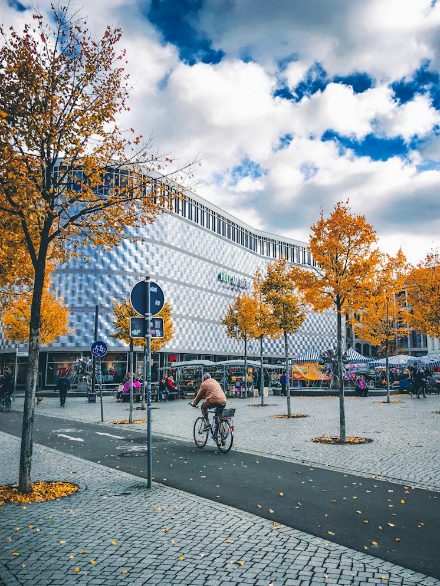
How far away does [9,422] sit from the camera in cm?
1971

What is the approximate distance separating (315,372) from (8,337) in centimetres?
2216

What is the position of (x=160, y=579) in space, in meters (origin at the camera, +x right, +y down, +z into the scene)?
(-0.50, 2.42, 4.52)

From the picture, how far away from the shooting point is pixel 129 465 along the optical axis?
1003cm

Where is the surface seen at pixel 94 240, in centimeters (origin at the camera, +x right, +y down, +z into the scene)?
(-206, -86, 869)

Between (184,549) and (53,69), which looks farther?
(53,69)

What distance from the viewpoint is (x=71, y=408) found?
2734cm

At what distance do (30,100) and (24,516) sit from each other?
19.4ft

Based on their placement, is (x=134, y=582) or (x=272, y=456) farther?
(x=272, y=456)

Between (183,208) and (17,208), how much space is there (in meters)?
52.7

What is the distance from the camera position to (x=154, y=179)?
8.88 metres

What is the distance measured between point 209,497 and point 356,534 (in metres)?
2.39

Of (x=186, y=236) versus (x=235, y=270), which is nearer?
(x=186, y=236)

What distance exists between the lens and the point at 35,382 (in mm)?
8280

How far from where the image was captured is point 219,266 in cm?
6772

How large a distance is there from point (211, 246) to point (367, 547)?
61.2m

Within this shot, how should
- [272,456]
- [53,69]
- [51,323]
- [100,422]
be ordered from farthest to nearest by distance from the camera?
[51,323], [100,422], [272,456], [53,69]

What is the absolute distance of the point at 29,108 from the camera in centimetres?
819

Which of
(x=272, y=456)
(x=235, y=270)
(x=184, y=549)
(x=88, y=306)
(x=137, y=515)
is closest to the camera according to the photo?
(x=184, y=549)

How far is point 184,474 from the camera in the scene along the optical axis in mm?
9088

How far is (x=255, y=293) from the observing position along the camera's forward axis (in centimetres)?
3167

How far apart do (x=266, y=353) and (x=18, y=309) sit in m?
50.4

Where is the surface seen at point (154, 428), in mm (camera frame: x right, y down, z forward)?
(-2033, 4228, 16558)
